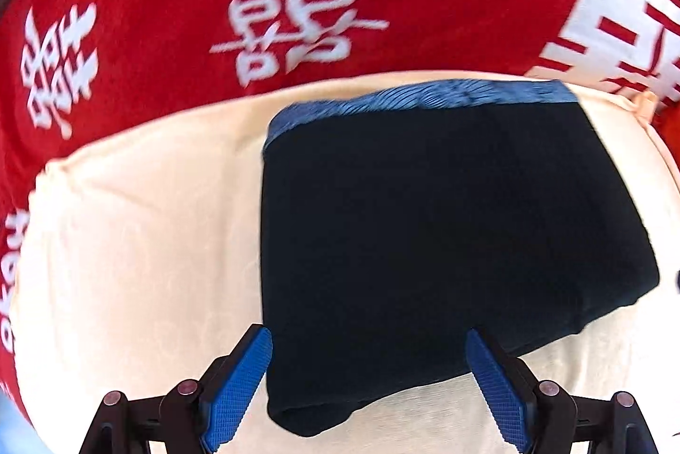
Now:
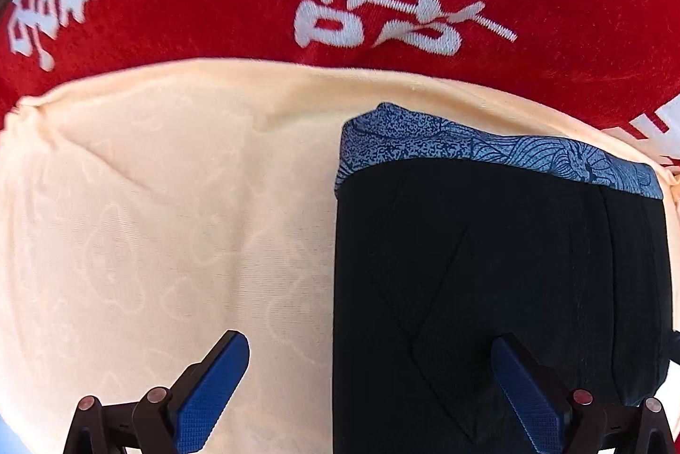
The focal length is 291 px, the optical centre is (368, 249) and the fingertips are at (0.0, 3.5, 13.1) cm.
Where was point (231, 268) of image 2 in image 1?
[219, 250]
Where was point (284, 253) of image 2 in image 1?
[254, 231]
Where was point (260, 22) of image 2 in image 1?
[215, 77]
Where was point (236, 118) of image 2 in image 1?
[213, 148]
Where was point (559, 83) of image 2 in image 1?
[446, 46]
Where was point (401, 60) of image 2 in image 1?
[313, 74]
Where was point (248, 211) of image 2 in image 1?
[229, 209]
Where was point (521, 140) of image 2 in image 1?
[384, 90]
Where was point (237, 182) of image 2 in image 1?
[219, 191]
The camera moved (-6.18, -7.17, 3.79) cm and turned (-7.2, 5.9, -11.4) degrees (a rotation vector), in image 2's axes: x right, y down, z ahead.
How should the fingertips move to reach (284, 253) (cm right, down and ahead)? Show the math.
Same point in image 1: (254, 231)
Lens distortion: small
Corrected for the turn = (254, 231) rotated by (7.2, -5.9, 11.4) degrees = (225, 165)
Parallax in y = 165 - 253 = -88 px
Pixels from centre = 165 - 249 = -84 px
Depth = (focal length · move down - pixels from centre · move ahead) / parallax = (291 · (-7.17) - (-84) · 3.79) / (-88) = (-2086.47 - (-318.36)) / (-88) = -1768.11 / (-88) = 20.1 cm
Right of the camera = (x - centre x) · depth / focal length = (284 - 368) · 20.1 / 291 = -5.8 cm
Down from the camera = (y - centre y) · depth / focal length = (253 - 249) · 20.1 / 291 = 0.3 cm
Offset = (right, down, depth) - fingertips = (-5.8, 0.3, 20.1) - (0.0, 3.5, 13.1) = (-5.8, -3.2, 7.0) cm
Between the fingers? no
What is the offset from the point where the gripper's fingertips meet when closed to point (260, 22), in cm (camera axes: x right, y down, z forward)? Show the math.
Same point in image 1: (215, 77)
Lens distortion: too large to triangulate
Depth by eye ≈ 15.6 cm
Right of the camera ≈ -8.0 cm
Down from the camera ≈ -16.9 cm
Offset = (right, down, depth) - fingertips = (-8.0, -16.9, 15.6) - (0.0, 3.5, 13.1) = (-8.0, -20.4, 2.5) cm
Between the fingers? no
